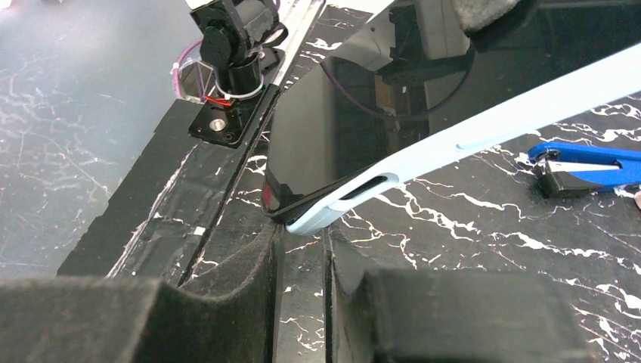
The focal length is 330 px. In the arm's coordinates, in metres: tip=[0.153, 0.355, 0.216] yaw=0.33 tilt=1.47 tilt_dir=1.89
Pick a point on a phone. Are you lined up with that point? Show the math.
Phone: at (381, 103)
Going straight down, the gripper lands at: (303, 223)
Error right in the picture ≈ 0.022 m
Error up in the picture ≈ 0.005 m
Picture right, in the arm's axes = (cos(yaw), sin(yaw)) = (cos(0.33), sin(0.33)) = (0.946, 0.324)
Picture up, in the arm's axes = (-sin(yaw), cos(yaw)) = (-0.324, 0.946)
Move = error right × picture right + error up × picture up = 0.022 × (0.946, 0.324) + 0.005 × (-0.324, 0.946) = (0.019, 0.012) m
Goal = tip + move = (0.153, 0.355) + (0.019, 0.012) = (0.172, 0.367) m
Distance to move = √(0.019² + 0.012²) = 0.022 m
Lined up (within 0.02 m)? 0.022 ≥ 0.02, so no
